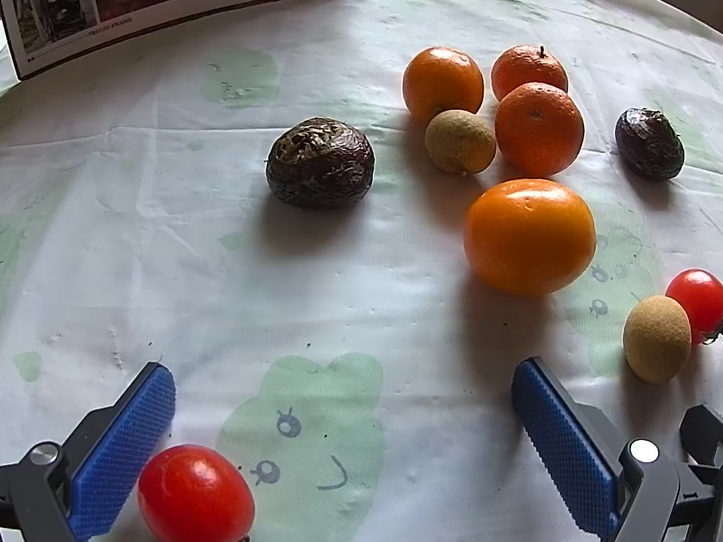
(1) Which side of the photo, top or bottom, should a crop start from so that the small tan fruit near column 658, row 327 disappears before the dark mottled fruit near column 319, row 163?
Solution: bottom
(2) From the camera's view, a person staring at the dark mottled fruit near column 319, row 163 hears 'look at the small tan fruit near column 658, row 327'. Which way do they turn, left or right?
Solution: right
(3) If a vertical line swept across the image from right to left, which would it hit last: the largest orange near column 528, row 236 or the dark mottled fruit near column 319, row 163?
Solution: the dark mottled fruit
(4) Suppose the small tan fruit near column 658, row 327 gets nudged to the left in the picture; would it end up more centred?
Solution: yes
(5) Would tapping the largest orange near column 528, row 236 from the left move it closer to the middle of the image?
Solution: no
